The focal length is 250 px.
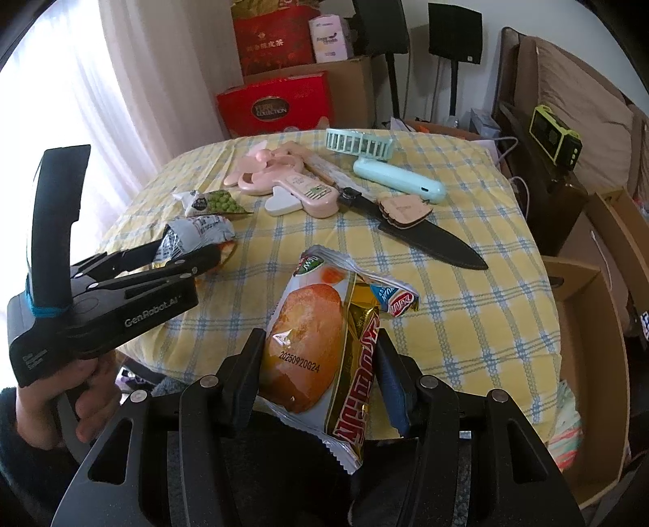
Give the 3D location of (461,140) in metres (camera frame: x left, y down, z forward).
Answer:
(-0.223, -0.201, 0.305)

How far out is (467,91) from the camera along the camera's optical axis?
70.9cm

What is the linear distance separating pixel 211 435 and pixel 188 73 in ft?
2.282

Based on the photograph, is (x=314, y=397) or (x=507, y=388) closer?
(x=314, y=397)

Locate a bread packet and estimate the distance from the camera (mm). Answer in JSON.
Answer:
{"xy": [308, 337], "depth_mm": 96}

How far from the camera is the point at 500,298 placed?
0.154 meters

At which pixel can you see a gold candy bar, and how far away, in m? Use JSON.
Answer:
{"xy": [357, 365], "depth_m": 0.094}

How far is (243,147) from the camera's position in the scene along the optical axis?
1.250ft

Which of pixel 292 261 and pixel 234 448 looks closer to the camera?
pixel 234 448

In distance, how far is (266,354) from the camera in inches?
3.84

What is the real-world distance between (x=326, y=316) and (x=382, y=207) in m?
0.138

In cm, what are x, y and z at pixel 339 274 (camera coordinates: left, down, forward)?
(-0.9, 0.3, 11.4)

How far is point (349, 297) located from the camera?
0.345ft

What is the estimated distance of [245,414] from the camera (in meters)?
0.072

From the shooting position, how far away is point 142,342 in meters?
0.164

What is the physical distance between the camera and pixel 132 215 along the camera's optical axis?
0.327 metres

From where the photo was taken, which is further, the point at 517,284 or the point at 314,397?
the point at 517,284

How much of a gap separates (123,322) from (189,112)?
614mm

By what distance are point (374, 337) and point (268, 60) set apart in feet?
2.651
